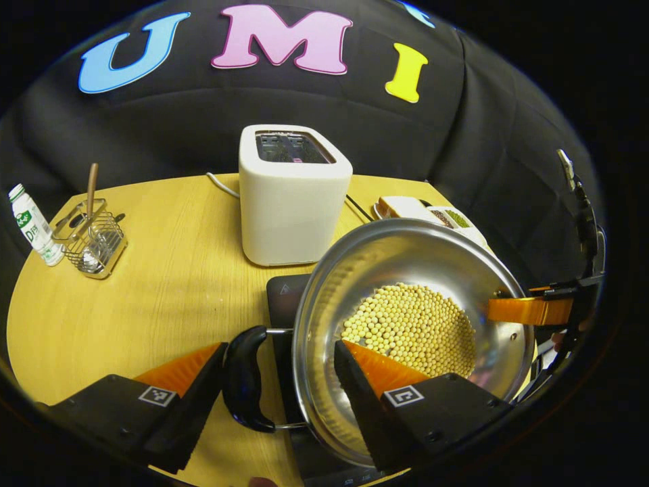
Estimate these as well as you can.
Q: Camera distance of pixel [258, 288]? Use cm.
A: 27.2 centimeters
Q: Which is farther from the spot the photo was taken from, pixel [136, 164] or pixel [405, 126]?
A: Pixel [405, 126]
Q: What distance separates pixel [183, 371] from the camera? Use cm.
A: 7.8 centimeters
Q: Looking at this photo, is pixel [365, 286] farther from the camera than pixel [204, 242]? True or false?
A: False
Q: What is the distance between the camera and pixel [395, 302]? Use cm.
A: 22.2 centimeters
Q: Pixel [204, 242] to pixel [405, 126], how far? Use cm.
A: 78.5 centimeters
